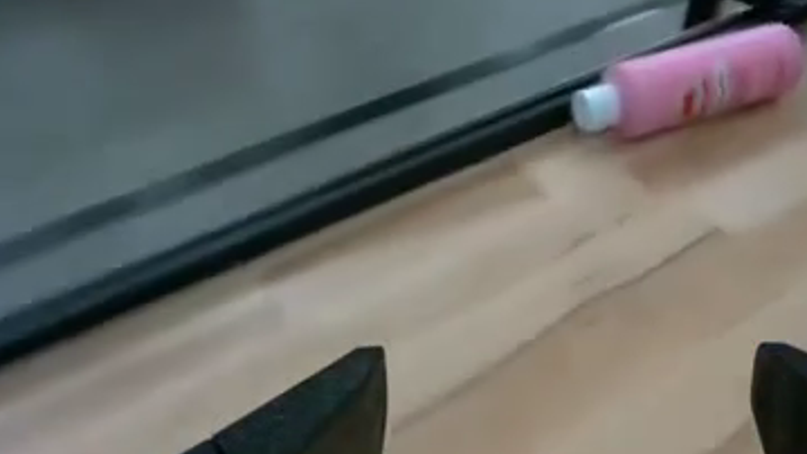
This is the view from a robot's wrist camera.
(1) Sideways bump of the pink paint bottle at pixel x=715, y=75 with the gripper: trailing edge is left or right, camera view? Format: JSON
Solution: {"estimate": "left"}
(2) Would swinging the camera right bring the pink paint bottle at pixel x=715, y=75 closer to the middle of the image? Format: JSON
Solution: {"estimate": "yes"}
